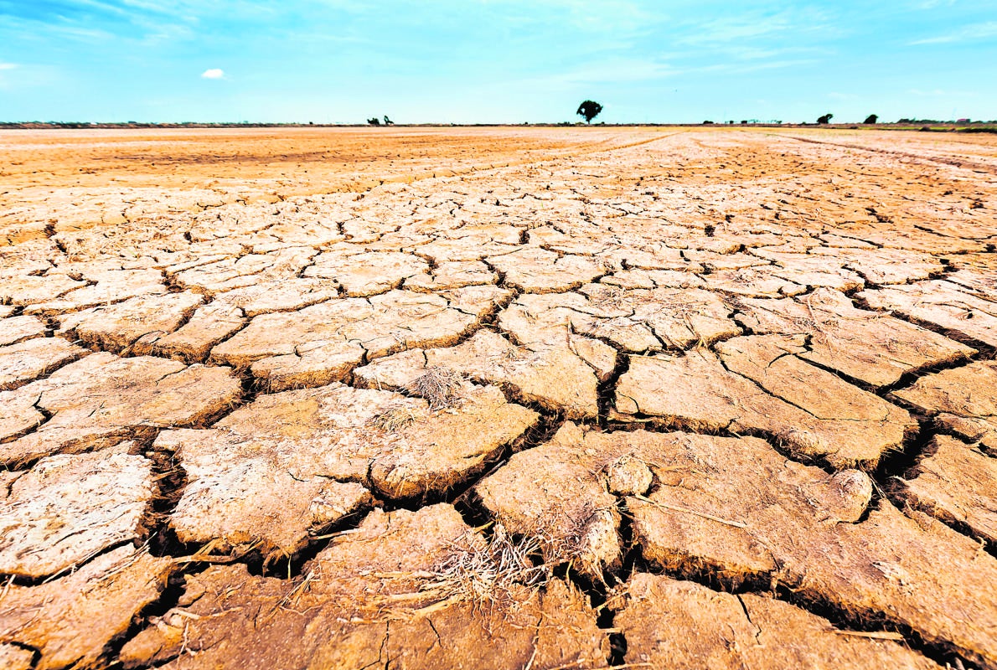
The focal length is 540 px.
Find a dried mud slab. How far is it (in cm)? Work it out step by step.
Pixel: (368, 438)
Edge pixels: (164, 438), (535, 420)
Apparent span = √((535 − 164)² + (438 − 420)²) = 371 px
Actual span ≈ 57.1 cm
Depth = focal length × actual span / apparent span = 540 × 57.1 / 371 = 83.1 cm
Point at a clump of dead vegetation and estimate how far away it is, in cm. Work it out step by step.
Pixel: (488, 570)
Edge pixels: (421, 590), (539, 559)
Apparent span = √((539 − 421)² + (590 − 559)²) = 122 px
Actual span ≈ 13.7 cm
Depth = focal length × actual span / apparent span = 540 × 13.7 / 122 = 60.6 cm
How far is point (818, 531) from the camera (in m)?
0.654
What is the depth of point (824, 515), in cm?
67.6
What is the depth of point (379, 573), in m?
0.612
